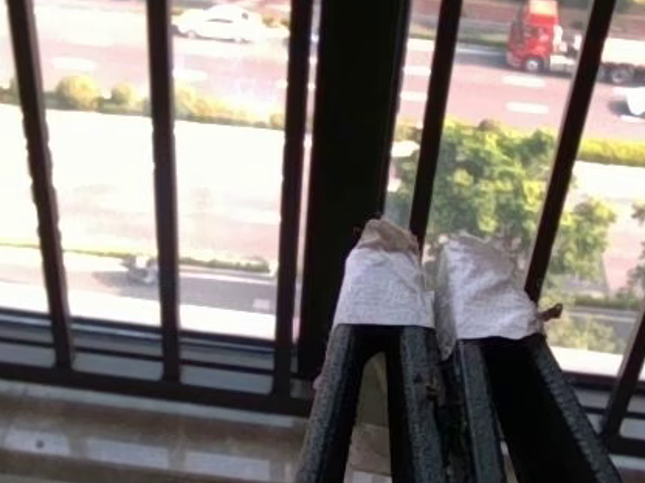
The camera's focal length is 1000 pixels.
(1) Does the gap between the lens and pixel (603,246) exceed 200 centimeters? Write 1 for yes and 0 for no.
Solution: 0
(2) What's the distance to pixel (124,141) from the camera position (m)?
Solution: Depth: 1.025 meters.
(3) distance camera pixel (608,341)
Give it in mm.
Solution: 1114 millimeters.
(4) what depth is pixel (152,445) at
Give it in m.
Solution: 1.150 meters from the camera.
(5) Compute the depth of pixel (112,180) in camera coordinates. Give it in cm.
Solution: The depth is 105.9 centimeters.
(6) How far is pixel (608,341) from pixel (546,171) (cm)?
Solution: Around 24.3 centimeters.
